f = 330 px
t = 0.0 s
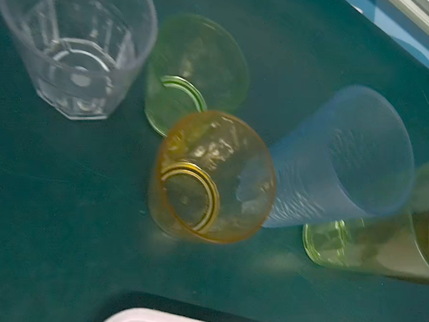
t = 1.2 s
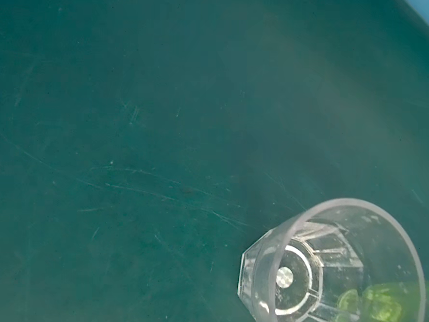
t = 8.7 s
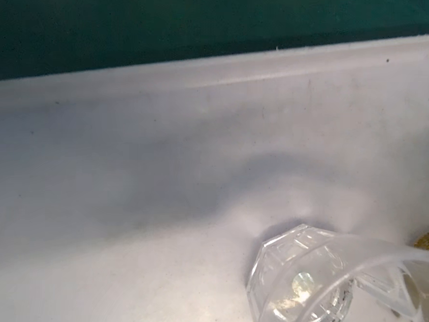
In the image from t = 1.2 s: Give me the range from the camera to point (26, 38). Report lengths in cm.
Roughly 22.9cm.
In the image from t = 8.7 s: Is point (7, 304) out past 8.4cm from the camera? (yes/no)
Yes
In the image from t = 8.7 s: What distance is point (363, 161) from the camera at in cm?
The camera is 18.2cm from point (363, 161).
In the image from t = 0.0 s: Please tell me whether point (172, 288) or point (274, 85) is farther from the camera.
Point (274, 85) lies farther out.
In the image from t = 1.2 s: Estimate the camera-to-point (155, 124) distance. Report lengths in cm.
That's 23.1cm.
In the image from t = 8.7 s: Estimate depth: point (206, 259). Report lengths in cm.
Depth: 17.4cm.
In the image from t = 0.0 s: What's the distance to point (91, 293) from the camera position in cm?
Maybe 24.9cm.
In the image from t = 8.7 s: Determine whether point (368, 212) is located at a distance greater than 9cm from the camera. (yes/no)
Yes
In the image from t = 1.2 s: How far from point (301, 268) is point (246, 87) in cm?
They're about 13.1cm apart.
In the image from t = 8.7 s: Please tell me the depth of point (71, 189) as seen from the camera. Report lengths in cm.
16.9cm from the camera.
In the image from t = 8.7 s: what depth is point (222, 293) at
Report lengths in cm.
It's 17.5cm away.
